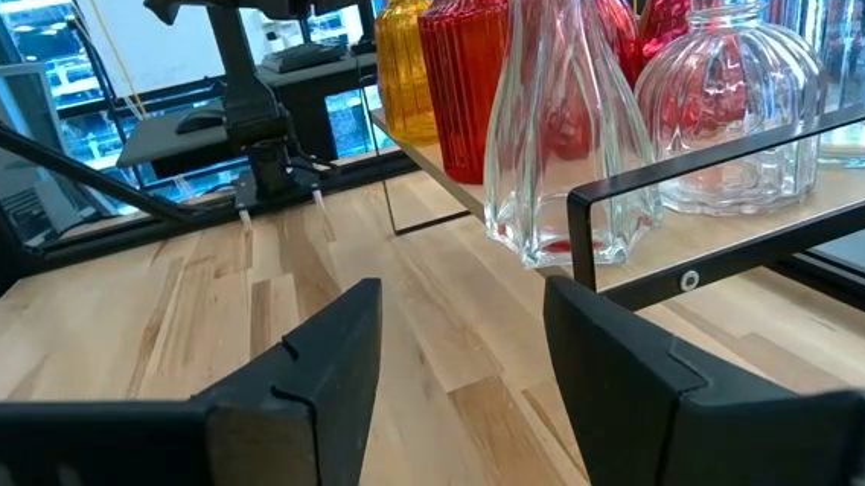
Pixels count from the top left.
### how far the red vase seen at 465,15 from gripper fingers
A: 323mm
B: 625mm
C: 86mm
D: 167mm
D

### Is the gripper currently to the right of the yellow vase seen at 404,90, so that it must move left?
A: No
B: Yes
B

### Where does the yellow vase seen at 404,90 lie vertically with respect to the gripper's line of approach, according to the wrist camera in millimeters? No need to be exact.
up by 13mm

### Is the gap between the fingertips and the black metal frame rail seen at 803,235 smaller than 200mm?
A: No
B: Yes
B

### What's the remaining forward stroke to the yellow vase seen at 404,90?
A: 129mm
B: 61mm
C: 269mm
D: 29mm
C

